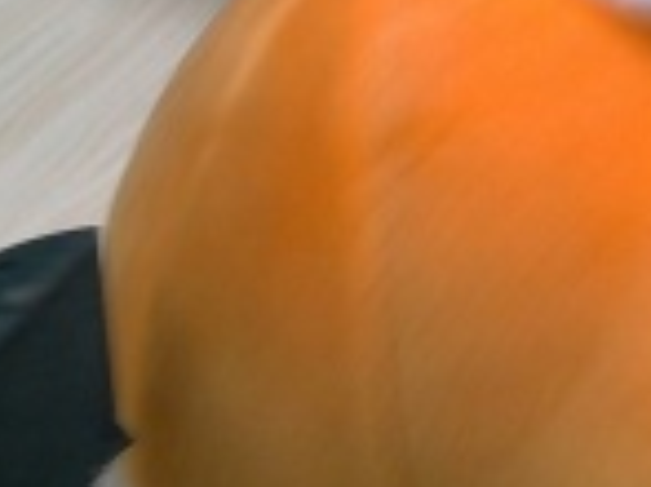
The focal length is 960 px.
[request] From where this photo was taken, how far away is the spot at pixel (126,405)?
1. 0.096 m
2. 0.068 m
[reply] 1.
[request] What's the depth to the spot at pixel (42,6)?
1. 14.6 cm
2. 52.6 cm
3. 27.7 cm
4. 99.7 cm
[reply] 3.
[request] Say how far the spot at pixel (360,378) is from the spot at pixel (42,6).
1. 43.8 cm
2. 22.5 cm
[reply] 2.
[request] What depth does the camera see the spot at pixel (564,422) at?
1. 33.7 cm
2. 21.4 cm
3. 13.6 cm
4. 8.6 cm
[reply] 4.
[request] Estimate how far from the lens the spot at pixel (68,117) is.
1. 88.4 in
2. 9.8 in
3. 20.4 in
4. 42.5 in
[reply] 2.
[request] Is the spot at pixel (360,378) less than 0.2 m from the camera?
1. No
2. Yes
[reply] 2.
